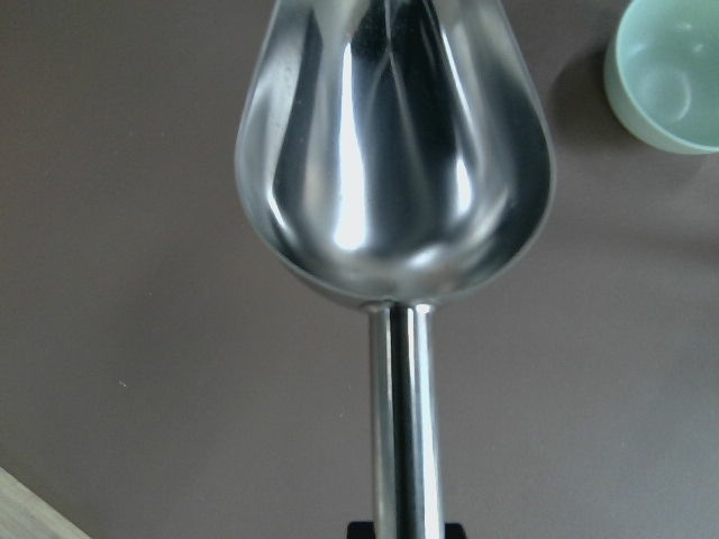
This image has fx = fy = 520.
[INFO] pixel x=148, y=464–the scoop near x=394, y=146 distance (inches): 13
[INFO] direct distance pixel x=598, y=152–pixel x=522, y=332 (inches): 6
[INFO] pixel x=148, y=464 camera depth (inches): 14
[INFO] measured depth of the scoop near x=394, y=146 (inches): 6
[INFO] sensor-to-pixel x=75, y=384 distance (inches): 15
